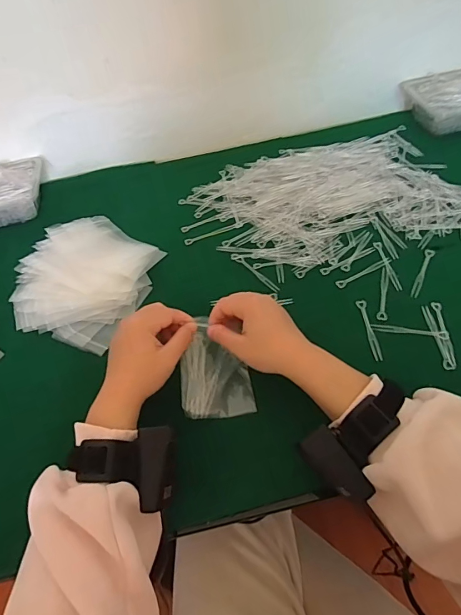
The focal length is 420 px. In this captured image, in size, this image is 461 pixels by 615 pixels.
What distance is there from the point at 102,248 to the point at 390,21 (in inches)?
25.29

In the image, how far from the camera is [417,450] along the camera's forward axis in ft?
1.159

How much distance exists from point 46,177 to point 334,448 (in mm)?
649

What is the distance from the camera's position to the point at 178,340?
1.490 feet

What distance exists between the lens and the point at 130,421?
0.412 m

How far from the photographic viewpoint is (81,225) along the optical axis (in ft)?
2.028

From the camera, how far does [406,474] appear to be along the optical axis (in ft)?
1.148

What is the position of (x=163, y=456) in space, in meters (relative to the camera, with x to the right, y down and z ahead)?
(-0.059, 0.131, 0.378)

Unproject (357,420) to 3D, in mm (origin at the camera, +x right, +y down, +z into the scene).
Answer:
(113, 99, 379)

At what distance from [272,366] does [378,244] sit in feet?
0.882

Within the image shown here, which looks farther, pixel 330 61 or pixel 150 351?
pixel 330 61

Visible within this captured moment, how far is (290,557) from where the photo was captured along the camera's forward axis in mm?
546

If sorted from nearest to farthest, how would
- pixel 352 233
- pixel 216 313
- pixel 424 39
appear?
pixel 216 313, pixel 352 233, pixel 424 39

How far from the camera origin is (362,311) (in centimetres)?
52.1

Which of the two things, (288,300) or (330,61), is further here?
(330,61)

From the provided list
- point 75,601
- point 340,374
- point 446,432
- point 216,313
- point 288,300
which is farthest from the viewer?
point 288,300

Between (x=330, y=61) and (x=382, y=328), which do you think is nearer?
(x=382, y=328)

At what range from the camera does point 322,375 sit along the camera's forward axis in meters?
0.413

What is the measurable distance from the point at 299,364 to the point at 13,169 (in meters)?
0.578

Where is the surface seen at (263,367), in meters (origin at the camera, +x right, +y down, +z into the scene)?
(0.034, 0.061, 0.433)

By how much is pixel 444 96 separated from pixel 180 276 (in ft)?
1.732

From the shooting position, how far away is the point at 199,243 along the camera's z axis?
62.4cm

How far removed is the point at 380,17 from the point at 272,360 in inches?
26.10
